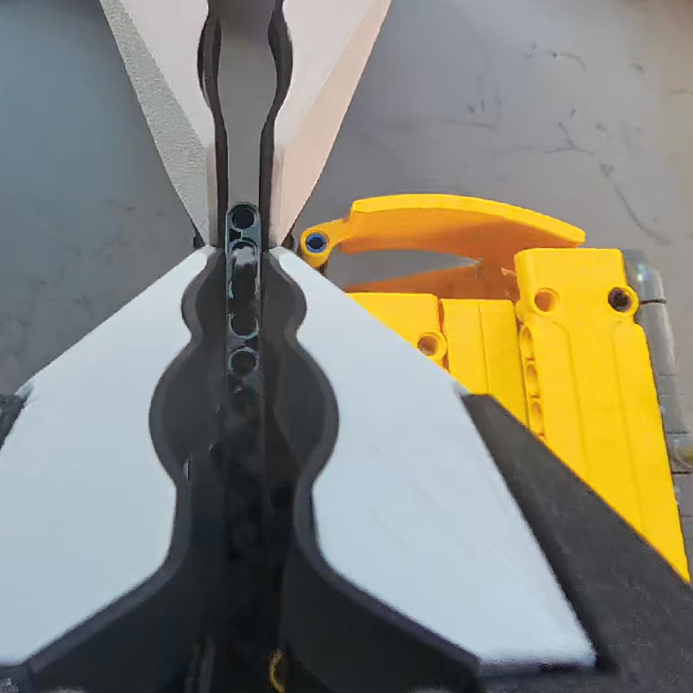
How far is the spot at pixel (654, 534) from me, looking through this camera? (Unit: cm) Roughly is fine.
around 15 cm

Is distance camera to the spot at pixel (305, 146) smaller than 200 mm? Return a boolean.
true

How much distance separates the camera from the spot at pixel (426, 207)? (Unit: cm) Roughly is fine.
around 16 cm

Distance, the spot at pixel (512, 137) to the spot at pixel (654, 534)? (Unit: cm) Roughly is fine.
around 17 cm

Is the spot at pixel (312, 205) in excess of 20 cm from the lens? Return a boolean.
true

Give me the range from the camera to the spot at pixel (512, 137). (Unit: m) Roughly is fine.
around 0.27 m

